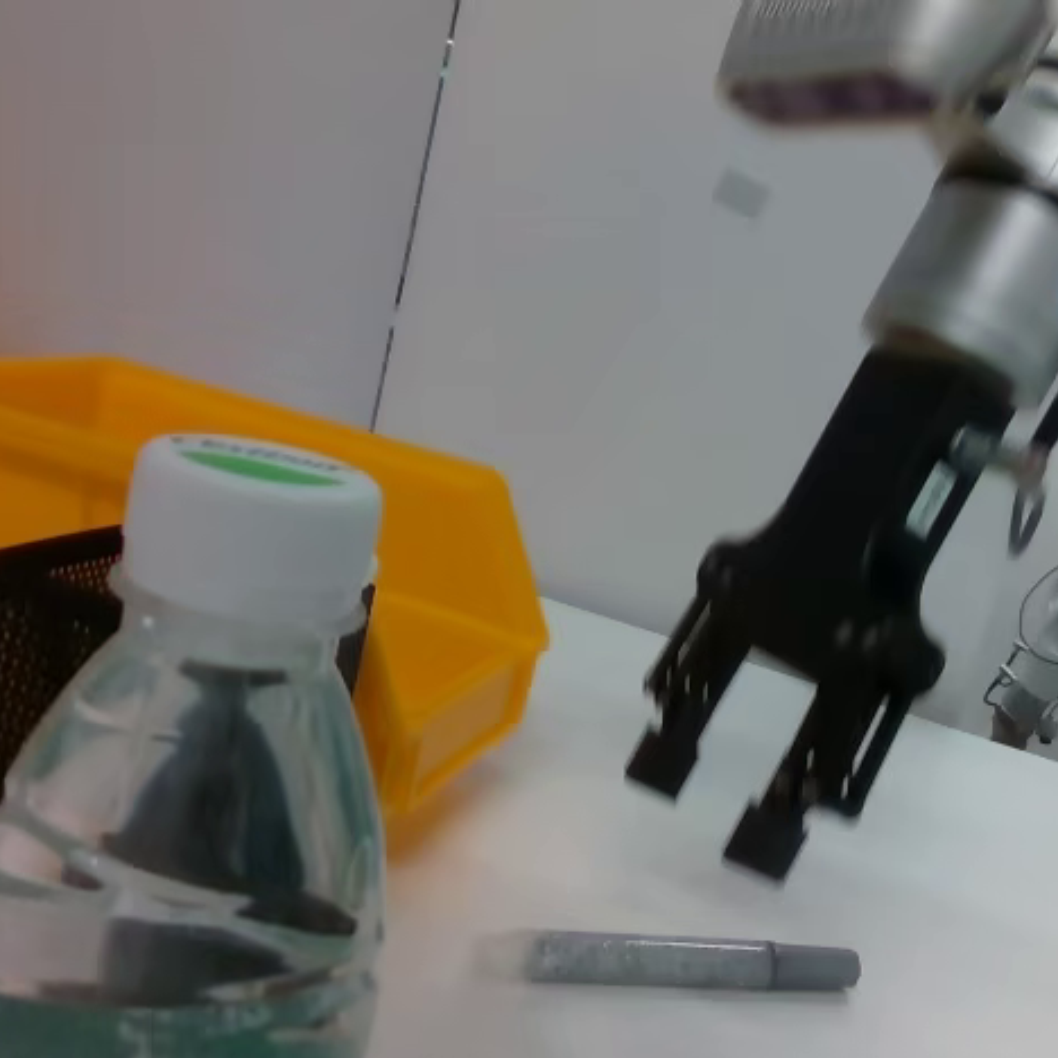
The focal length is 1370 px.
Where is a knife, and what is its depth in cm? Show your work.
Position in the image: (690, 961)
Opposite edges: (482, 954), (859, 969)
Size in pixels = √((859 - 482)² + (969 - 954)²) = 377 px
Real size ≈ 12.5 cm
Distance from the camera = focal length × real size / size in pixels = 1370 × 12.5 / 377 = 45.4 cm
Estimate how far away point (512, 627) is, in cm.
54.0
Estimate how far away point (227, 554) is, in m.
0.170
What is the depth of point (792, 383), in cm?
80.2
